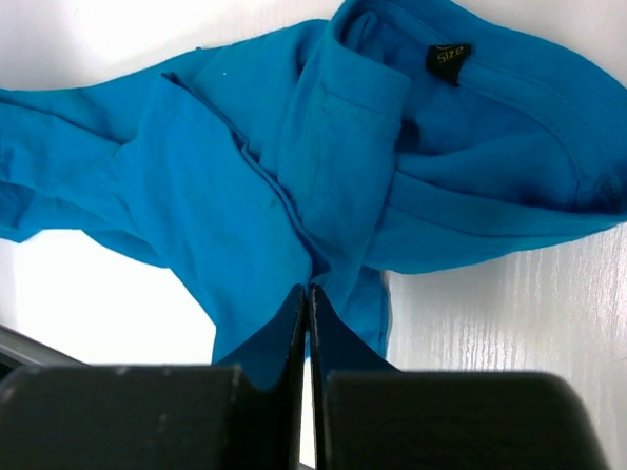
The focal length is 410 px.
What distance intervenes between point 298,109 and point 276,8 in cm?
9.5

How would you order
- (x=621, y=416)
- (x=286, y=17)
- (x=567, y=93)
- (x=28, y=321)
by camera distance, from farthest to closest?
1. (x=28, y=321)
2. (x=286, y=17)
3. (x=621, y=416)
4. (x=567, y=93)

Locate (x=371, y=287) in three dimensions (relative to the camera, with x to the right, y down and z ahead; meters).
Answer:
(0.028, 0.025, 0.199)

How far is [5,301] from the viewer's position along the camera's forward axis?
17.26 inches

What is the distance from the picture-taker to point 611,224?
13.6 cm

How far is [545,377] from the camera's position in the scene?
3.4 centimetres

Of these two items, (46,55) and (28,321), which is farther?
(28,321)

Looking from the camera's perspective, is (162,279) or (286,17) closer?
(286,17)

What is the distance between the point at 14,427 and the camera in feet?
0.10

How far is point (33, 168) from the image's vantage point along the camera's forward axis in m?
0.29

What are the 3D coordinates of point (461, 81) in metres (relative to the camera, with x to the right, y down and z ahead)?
(0.056, -0.058, 0.157)

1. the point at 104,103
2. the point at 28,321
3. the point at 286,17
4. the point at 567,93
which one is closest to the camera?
the point at 567,93

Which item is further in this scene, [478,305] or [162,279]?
[162,279]

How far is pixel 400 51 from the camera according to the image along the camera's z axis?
0.17 metres

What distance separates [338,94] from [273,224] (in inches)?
2.25

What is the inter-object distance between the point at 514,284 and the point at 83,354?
1.179 feet

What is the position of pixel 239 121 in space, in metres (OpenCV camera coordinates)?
(-0.034, -0.052, 0.190)

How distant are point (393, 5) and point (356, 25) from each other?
20 mm

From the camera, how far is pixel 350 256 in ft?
0.53

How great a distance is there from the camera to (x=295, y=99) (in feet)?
0.53

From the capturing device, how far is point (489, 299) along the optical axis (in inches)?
7.04

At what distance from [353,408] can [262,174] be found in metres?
0.15

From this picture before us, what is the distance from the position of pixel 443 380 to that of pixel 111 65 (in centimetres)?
33.6
